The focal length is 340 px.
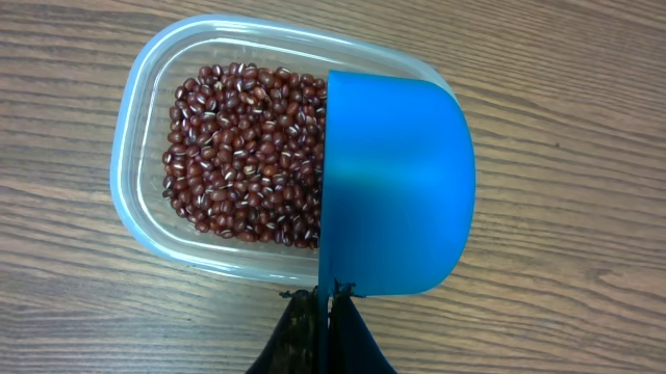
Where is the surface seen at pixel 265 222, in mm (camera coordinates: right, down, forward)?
(-33, 19, 173)

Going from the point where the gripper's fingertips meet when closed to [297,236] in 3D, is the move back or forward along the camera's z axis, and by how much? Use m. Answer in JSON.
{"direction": "forward", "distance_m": 0.084}

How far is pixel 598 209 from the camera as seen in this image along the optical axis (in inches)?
10.17

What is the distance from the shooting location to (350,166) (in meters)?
0.095

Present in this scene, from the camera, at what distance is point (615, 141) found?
0.860ft

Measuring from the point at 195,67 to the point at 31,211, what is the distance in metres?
0.139

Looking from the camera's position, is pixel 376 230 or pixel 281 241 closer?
pixel 376 230

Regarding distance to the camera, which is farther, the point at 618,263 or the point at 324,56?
the point at 618,263

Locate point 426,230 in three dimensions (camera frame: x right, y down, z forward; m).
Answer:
(0.028, 0.013, 0.099)

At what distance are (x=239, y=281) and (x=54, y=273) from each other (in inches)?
4.32

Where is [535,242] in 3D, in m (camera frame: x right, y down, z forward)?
(0.152, 0.043, 0.249)

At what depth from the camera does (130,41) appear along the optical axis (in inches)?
8.35

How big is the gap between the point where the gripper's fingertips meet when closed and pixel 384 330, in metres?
0.155

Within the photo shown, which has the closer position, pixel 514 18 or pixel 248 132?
pixel 248 132

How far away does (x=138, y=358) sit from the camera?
20.7 cm

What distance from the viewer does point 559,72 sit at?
257 mm

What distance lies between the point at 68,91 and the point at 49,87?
1.1 centimetres

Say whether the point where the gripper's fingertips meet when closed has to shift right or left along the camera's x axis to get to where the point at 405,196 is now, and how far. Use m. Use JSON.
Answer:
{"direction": "right", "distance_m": 0.022}

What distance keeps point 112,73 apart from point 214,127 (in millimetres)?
98

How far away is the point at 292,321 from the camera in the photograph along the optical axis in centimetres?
7.2

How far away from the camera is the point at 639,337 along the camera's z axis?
10.23 inches

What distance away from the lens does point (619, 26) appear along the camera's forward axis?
265 millimetres

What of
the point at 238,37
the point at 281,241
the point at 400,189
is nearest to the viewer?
the point at 400,189

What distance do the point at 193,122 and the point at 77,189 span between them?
0.325 ft

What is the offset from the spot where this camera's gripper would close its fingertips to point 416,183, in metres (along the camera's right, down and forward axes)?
(0.025, -0.035, 0.002)

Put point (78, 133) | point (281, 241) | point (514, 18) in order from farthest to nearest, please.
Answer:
point (514, 18) > point (78, 133) > point (281, 241)

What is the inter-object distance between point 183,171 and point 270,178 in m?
0.043
